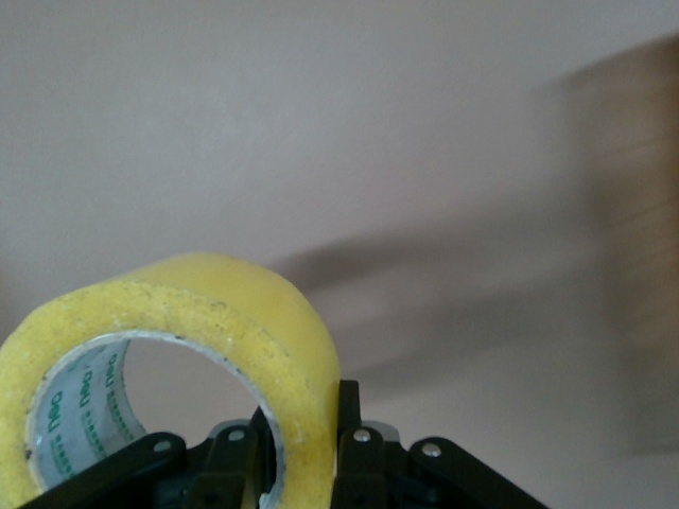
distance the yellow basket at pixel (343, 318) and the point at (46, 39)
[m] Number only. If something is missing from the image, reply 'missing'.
missing
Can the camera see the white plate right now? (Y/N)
N
